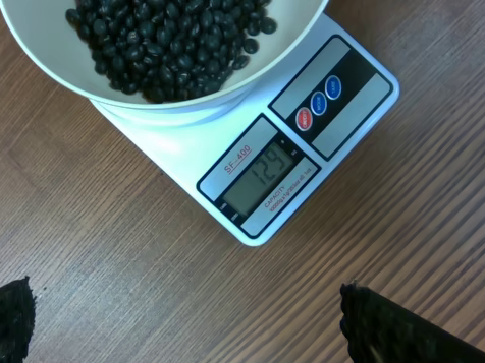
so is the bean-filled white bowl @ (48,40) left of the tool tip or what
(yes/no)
Yes
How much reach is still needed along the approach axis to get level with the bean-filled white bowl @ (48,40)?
12.6 centimeters ahead.
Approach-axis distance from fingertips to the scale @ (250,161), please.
Approximately 13.7 centimeters.
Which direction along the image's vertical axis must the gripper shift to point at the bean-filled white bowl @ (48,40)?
Head up to aim at the bean-filled white bowl @ (48,40).
